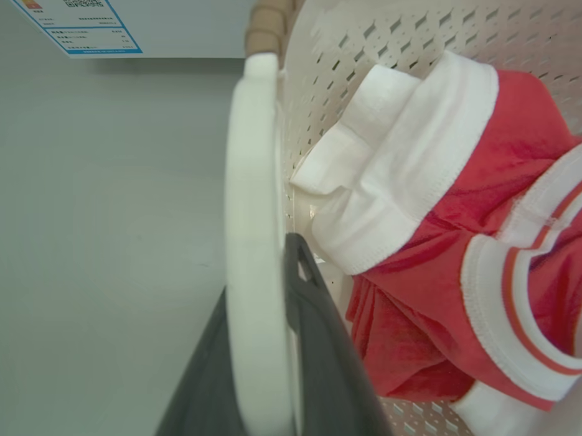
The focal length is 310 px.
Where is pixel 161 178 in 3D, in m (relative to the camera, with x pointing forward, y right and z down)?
(0.238, -0.104, -0.032)

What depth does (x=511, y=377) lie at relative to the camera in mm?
113

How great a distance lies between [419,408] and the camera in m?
0.165

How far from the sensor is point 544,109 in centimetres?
15.1

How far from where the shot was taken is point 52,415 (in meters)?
0.203

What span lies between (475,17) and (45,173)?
303 millimetres

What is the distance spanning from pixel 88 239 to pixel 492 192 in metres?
0.269

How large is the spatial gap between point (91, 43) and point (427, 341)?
31.4 cm

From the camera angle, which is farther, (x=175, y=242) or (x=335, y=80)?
(x=175, y=242)

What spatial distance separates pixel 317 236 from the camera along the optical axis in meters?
0.170

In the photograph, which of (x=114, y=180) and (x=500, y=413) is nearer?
(x=500, y=413)

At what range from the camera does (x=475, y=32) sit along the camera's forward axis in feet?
0.531

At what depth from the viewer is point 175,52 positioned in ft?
0.796

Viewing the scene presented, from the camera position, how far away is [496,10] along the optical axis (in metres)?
0.152

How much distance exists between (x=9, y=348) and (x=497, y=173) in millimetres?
342

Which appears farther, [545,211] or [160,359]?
[160,359]

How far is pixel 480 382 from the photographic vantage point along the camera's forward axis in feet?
0.438

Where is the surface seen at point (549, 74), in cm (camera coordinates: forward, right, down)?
(18.6, 15.5, -8.6)

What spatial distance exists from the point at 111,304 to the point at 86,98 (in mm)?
170

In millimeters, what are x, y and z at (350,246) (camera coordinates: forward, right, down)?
(156, 31, 15)

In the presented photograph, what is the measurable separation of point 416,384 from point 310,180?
0.120 meters
